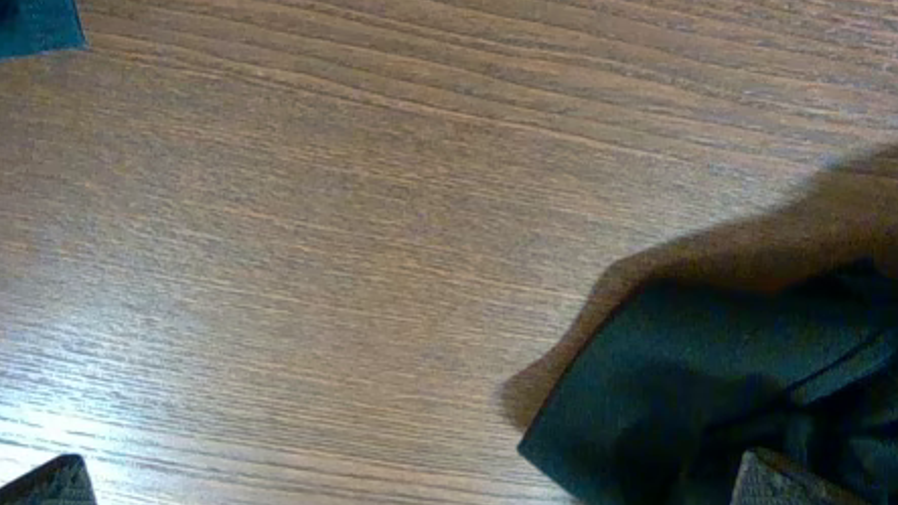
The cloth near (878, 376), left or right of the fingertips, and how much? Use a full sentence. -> Compared with the fingertips, the cloth near (878, 376) sits off to the side by 5.6 inches right.
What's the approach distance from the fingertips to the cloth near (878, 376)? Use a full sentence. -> Measured along the approach axis, the fingertips are short of the cloth near (878, 376) by 3.7 inches.
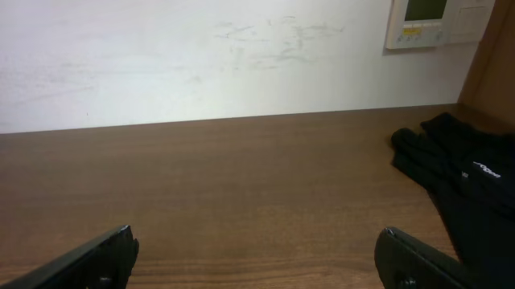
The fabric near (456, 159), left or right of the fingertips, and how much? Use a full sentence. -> Compared with the fingertips, the fabric sits off to the side by 12.4 inches right.
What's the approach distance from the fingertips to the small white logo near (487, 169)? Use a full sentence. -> Measured along the approach axis, the fingertips are short of the small white logo near (487, 169) by 9.9 inches.
